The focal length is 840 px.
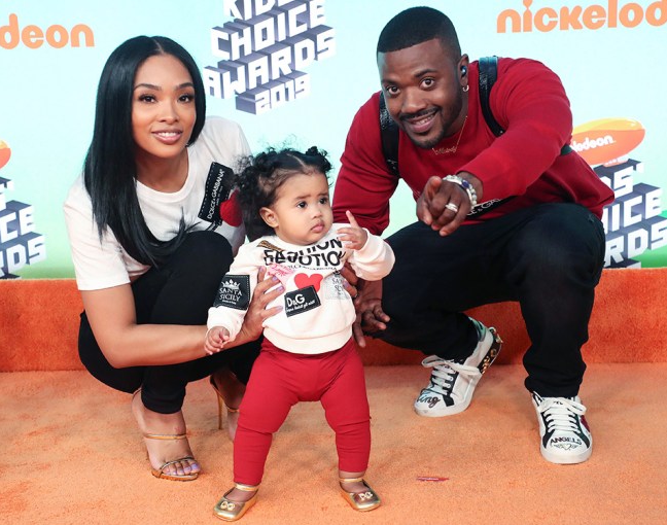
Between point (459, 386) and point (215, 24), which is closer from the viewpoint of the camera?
point (459, 386)

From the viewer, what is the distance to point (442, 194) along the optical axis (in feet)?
5.13

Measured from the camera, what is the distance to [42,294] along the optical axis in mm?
2753

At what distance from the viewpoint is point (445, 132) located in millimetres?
2024

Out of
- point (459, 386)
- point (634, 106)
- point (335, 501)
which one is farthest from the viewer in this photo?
point (634, 106)

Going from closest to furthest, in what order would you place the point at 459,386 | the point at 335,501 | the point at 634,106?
1. the point at 335,501
2. the point at 459,386
3. the point at 634,106

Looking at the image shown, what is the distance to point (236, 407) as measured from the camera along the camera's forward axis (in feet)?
7.18

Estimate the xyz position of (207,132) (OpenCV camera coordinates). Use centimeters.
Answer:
(-32, -33, 211)

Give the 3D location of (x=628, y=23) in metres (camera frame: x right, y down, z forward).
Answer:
(0.96, -0.78, 2.75)

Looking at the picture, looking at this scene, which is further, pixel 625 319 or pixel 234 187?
pixel 625 319

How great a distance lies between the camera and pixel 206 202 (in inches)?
81.5

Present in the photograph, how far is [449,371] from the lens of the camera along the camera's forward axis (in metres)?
2.35

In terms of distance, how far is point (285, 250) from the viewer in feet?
5.85

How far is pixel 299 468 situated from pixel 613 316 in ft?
4.00

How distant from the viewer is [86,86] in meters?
2.90

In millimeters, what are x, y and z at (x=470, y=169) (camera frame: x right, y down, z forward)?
(268, -182, 1641)

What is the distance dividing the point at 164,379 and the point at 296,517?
47cm

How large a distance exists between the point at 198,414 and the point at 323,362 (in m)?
0.74

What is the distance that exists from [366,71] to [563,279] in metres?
1.20

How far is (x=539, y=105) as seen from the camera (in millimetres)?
1884

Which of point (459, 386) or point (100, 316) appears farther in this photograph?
point (459, 386)

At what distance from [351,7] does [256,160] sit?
1210mm

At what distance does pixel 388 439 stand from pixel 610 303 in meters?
0.95
